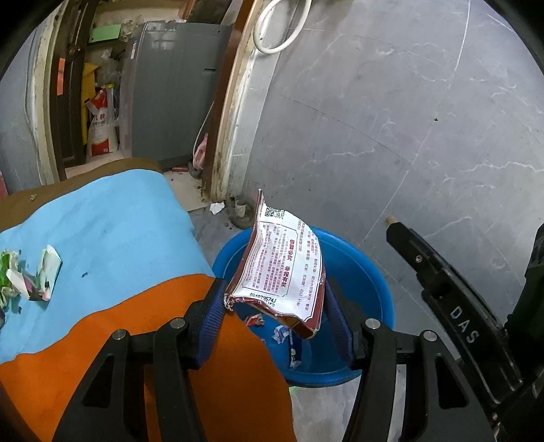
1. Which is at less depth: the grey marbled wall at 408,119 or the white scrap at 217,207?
Should be the grey marbled wall.
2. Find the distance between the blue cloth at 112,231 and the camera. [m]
Maybe 0.118m.
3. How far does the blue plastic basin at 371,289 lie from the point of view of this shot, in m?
Around 0.304m.
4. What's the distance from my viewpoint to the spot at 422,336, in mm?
I'd estimate 61mm.
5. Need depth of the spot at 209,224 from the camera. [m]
Its depth is about 0.888m.
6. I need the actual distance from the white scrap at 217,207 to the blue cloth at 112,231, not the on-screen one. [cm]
About 84.4cm apart.
